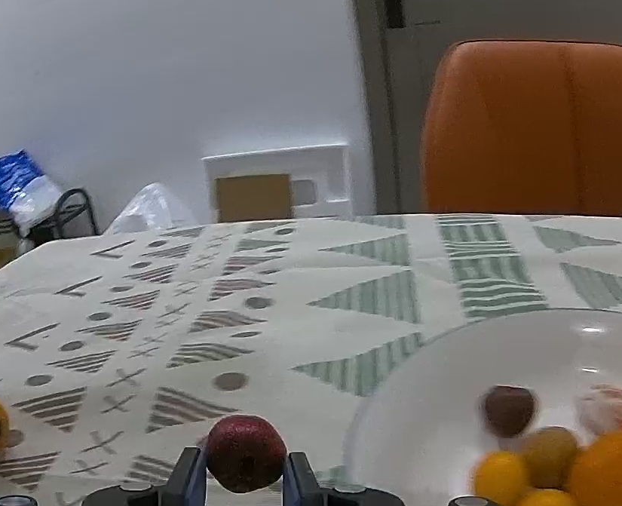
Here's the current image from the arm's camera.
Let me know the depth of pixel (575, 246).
Depth: 42.1cm.
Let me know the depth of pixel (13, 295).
Depth: 46.7cm.
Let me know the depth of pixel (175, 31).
Depth: 164.2cm.
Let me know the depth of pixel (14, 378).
Depth: 32.1cm.
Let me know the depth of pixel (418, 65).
Depth: 157.1cm.
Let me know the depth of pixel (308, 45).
Depth: 160.2cm.
